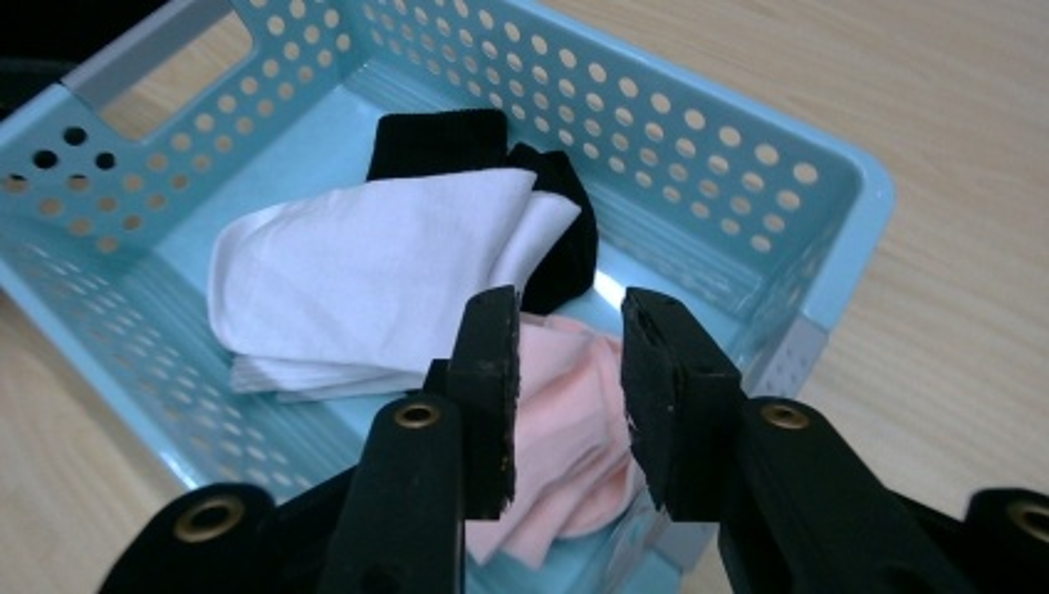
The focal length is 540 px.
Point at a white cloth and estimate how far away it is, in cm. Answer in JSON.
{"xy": [352, 268], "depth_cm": 22.8}
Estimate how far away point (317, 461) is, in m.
0.227
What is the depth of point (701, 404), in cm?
7.4
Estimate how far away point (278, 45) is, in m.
0.279
